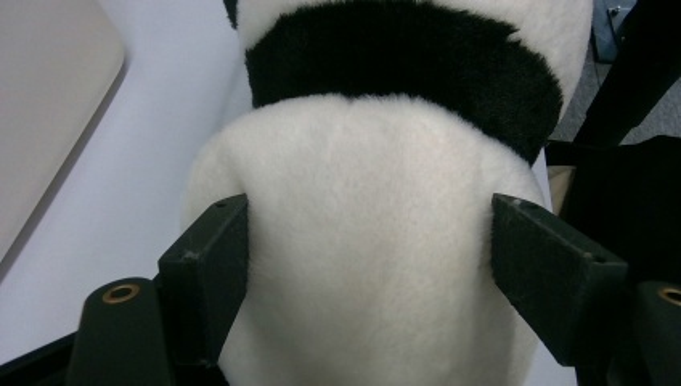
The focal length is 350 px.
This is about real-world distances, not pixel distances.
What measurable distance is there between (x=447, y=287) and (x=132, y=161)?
8.59 inches

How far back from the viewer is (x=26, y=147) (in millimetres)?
192

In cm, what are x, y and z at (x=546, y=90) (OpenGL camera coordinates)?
(5.8, 2.9, -9.8)

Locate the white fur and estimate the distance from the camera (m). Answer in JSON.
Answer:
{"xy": [362, 266], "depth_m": 0.080}

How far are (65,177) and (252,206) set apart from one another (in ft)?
0.670

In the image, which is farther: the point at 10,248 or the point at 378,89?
the point at 10,248

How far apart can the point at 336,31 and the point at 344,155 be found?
0.034 metres

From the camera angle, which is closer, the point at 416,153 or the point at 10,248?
the point at 416,153

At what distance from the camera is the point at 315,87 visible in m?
0.094

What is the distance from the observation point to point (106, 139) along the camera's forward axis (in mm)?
232

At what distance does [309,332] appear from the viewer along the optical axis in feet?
0.282

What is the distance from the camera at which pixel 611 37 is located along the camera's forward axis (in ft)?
3.741

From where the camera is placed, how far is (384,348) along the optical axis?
0.082 metres

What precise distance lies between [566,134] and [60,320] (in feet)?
3.840

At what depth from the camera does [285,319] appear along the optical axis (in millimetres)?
88

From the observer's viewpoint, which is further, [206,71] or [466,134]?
[206,71]

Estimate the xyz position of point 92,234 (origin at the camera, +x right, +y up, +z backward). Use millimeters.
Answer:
(-147, -24, -205)

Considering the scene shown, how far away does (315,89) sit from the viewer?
0.094m
